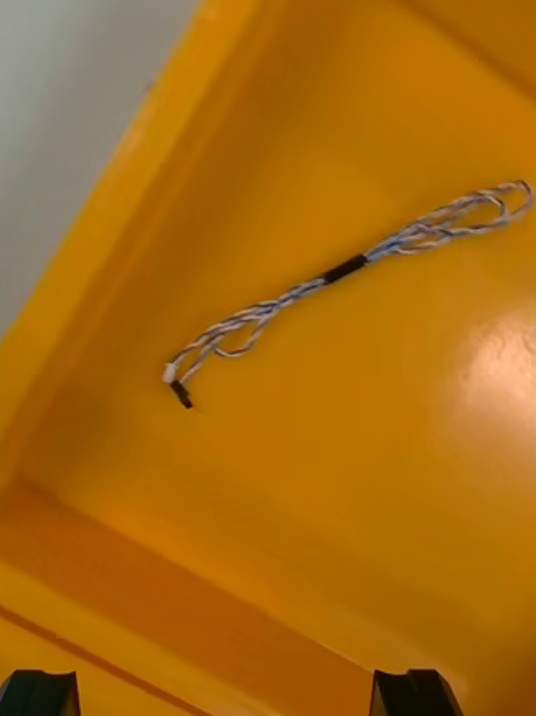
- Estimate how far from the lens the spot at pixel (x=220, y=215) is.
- around 286 millimeters
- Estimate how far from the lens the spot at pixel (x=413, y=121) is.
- around 291 millimeters
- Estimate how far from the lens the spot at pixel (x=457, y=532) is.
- around 321 millimeters
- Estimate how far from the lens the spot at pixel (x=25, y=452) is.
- around 289 millimeters
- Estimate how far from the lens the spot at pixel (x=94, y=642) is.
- around 239 millimeters
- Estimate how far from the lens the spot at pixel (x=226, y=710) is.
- around 249 millimeters
